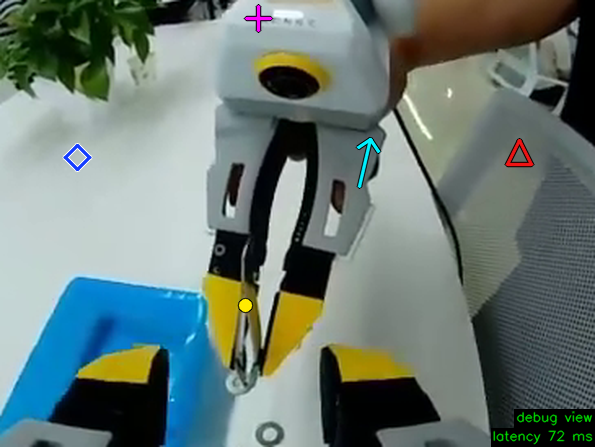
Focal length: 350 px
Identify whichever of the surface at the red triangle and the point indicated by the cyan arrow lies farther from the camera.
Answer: The surface at the red triangle
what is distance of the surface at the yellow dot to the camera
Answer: 15.7 centimetres
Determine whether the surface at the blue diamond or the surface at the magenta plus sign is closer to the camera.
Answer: The surface at the magenta plus sign
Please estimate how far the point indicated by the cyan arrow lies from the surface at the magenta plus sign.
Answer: 8.1 centimetres
